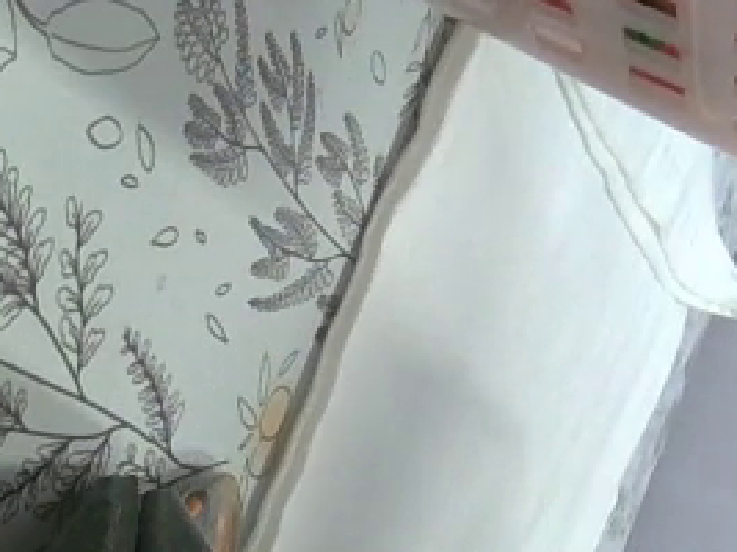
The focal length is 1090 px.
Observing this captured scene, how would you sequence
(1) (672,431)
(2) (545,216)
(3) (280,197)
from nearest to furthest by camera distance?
(3) (280,197), (2) (545,216), (1) (672,431)

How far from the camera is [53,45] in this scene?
0.112 meters

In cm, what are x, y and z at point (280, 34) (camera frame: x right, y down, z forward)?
(-1.3, -3.4, 15.6)

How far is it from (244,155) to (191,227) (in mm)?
15

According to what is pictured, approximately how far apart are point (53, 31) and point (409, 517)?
0.624 feet

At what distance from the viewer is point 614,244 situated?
41.7 cm

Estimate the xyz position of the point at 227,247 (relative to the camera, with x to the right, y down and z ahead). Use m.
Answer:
(-0.021, -0.004, 0.158)

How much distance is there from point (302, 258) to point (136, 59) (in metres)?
0.062

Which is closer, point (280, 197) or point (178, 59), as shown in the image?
point (178, 59)

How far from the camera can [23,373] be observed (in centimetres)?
12.1

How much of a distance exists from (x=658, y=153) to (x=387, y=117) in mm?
233

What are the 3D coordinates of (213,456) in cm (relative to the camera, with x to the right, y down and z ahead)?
(-2.5, 2.9, 17.2)

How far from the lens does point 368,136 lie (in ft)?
0.633

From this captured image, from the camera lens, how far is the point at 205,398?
0.163 metres

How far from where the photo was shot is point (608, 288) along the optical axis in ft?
1.407

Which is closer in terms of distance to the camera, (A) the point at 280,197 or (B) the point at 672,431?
(A) the point at 280,197

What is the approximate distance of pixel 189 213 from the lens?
5.72 inches

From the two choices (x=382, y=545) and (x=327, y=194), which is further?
(x=382, y=545)

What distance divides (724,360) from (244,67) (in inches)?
32.81

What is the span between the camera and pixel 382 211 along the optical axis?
0.203m

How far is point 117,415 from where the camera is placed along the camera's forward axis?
5.59 inches

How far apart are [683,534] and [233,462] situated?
77.8 cm

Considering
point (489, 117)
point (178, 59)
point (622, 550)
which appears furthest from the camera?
point (622, 550)
